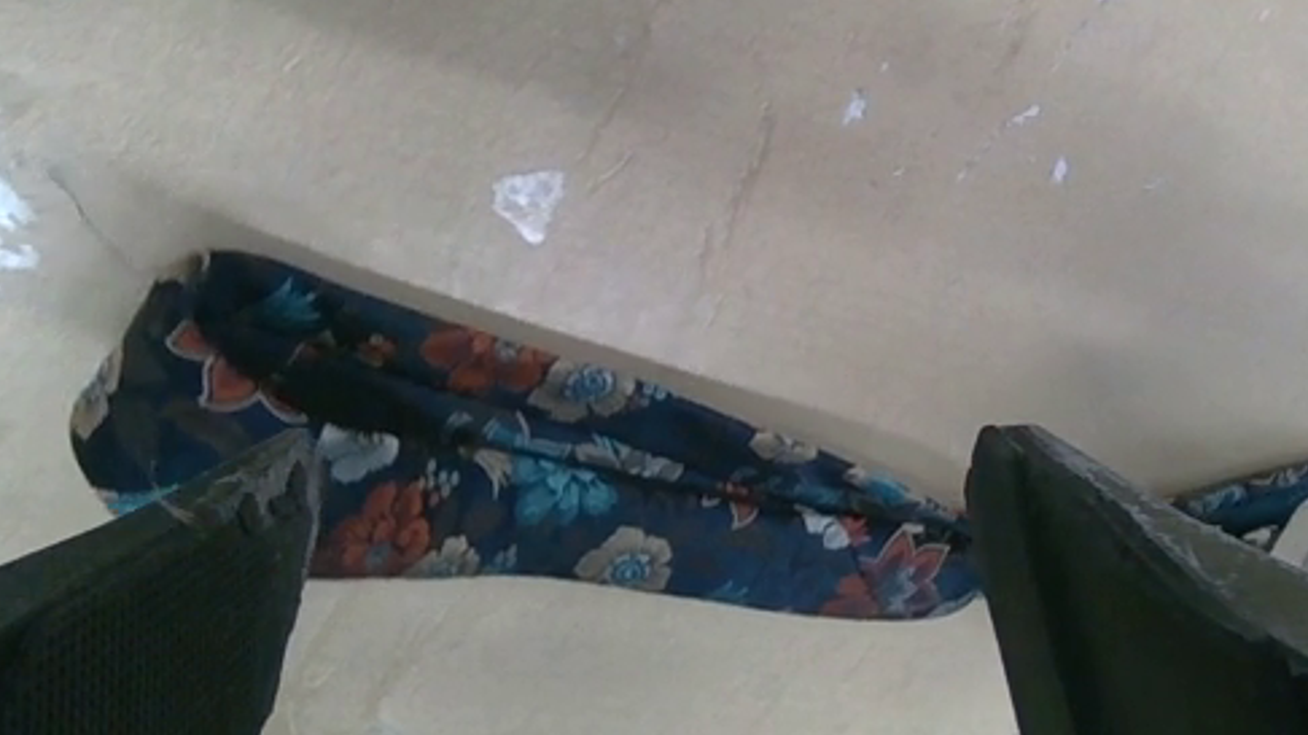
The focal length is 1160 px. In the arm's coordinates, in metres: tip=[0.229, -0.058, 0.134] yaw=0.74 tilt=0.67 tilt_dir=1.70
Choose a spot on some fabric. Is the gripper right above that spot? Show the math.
Fabric: at (531, 467)
Where the gripper would land: (455, 217)
Gap right in the picture ≈ 0.012 m
Gap up in the picture ≈ -0.058 m
Picture right, in the arm's axes = (cos(yaw), sin(yaw)) = (cos(0.74), sin(0.74)) = (0.738, 0.674)
Picture up, in the arm's axes = (-sin(yaw), cos(yaw)) = (-0.674, 0.738)
Move = gap right · picture right + gap up · picture up = 0.012 · (0.738, 0.674) + (-0.058) · (-0.674, 0.738) = (0.048, -0.035) m
Target = tip + move = (0.229, -0.058) + (0.048, -0.035) = (0.277, -0.093) m
Distance to move = √(0.048² + (-0.035)²) = 0.059 m
Lined up (within 0.02 m)? 0.059 ≥ 0.02, so no
